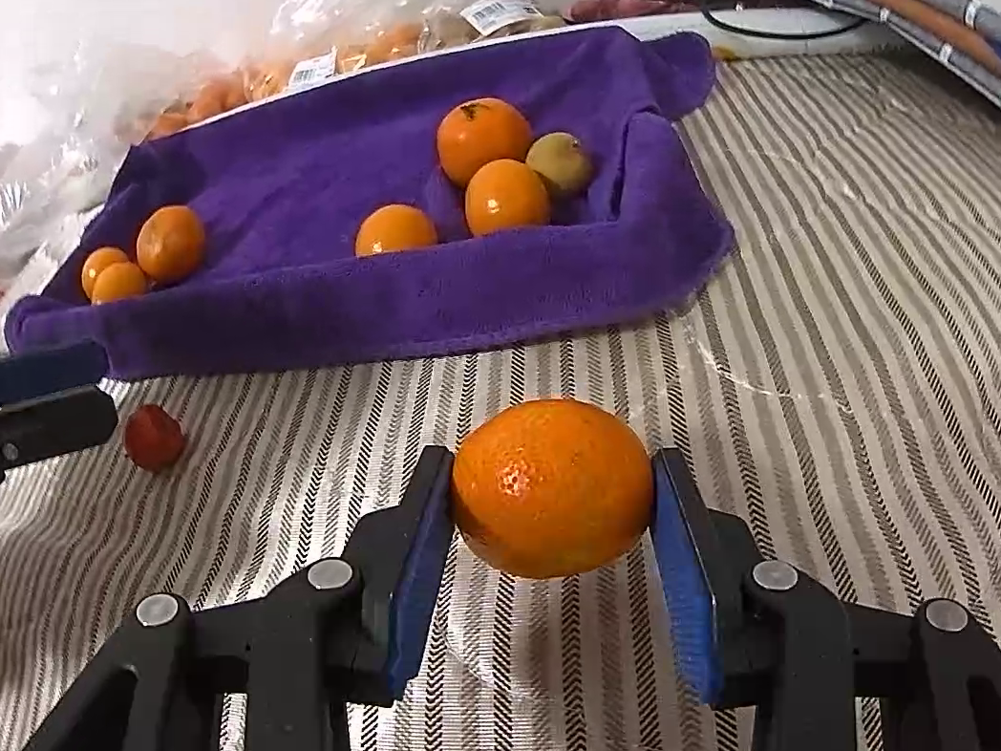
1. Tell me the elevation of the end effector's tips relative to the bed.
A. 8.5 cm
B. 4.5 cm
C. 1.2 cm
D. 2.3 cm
D.
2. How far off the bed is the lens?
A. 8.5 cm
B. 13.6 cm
B.
